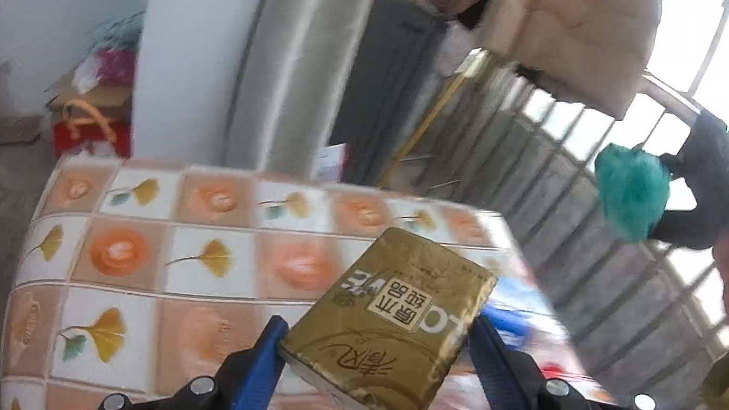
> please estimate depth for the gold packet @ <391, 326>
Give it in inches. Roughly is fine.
4 in
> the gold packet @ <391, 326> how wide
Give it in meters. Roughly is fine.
0.05 m
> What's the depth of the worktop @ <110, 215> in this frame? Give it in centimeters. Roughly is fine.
27 cm
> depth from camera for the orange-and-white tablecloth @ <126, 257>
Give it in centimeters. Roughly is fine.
25 cm
